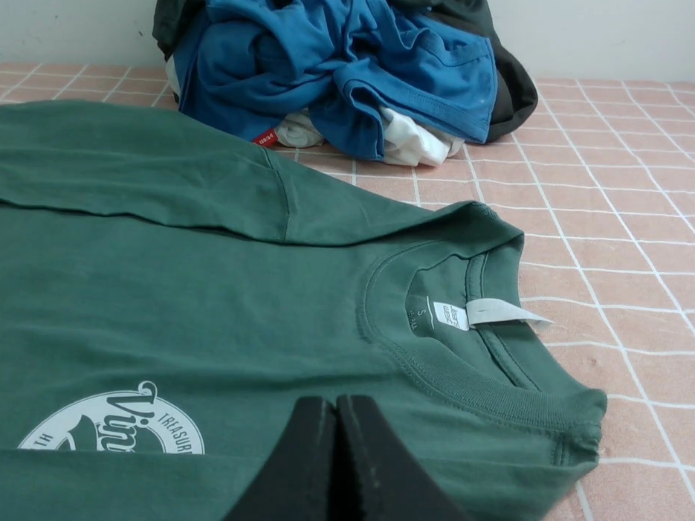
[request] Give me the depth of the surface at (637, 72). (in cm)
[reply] ~74.7 centimetres
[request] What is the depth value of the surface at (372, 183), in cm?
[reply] ~52.3 centimetres
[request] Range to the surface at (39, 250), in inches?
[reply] ~15.9 inches
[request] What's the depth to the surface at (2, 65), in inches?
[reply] ~27.9 inches
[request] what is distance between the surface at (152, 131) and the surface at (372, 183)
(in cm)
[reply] ~17.3 centimetres
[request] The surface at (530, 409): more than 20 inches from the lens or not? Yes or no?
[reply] no
